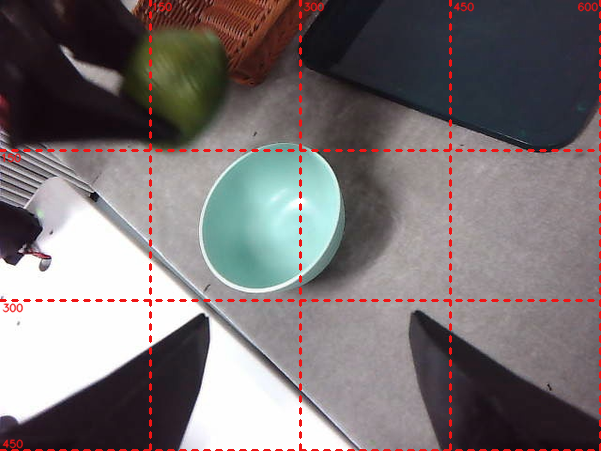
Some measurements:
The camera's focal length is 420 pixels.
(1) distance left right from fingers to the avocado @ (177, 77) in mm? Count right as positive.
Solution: -60
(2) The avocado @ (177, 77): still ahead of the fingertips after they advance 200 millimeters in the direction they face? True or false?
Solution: false
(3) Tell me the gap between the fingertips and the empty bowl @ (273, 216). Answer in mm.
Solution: 258
